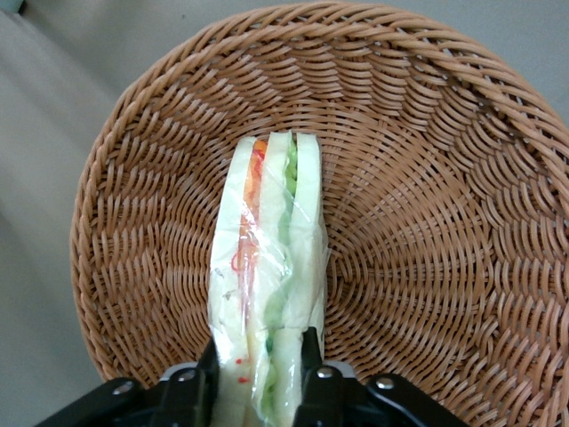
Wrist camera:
range to point column 497, row 73	0.149 meters
the sandwich at pixel column 267, row 294 depth from viewpoint	0.144 meters
distance from camera to point column 352, row 161	0.212 meters
